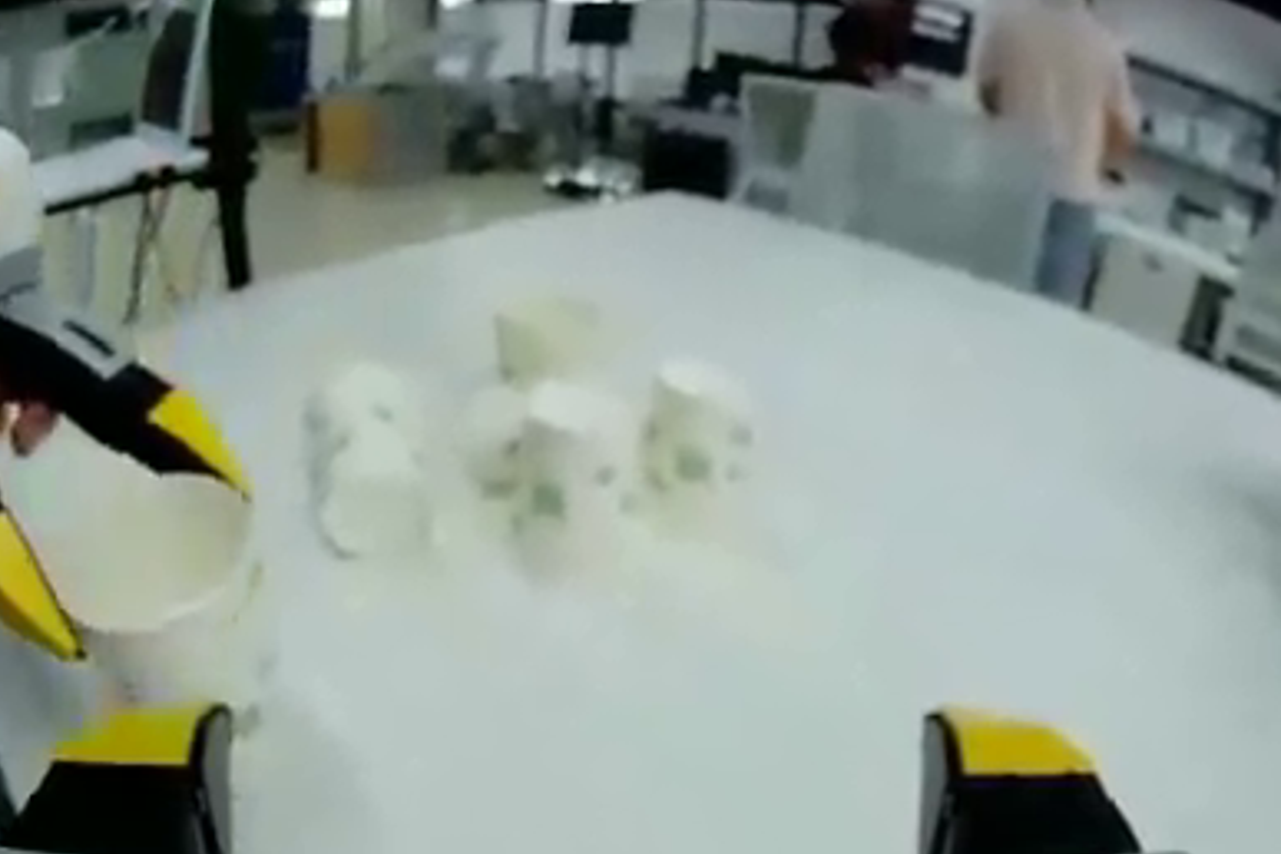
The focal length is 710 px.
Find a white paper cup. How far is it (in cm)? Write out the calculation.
Position in the image: (551, 339)
Opposite edges: (499, 347), (604, 330)
Size in pixels = √((604 - 499)² + (347 - 330)²) = 106 px
True size ≈ 6.5 cm
Depth = focal length · true size / size in pixels = 710 · 6.5 / 106 = 43.5 cm
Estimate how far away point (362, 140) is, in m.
4.85
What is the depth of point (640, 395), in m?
0.52
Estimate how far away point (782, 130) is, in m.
2.10
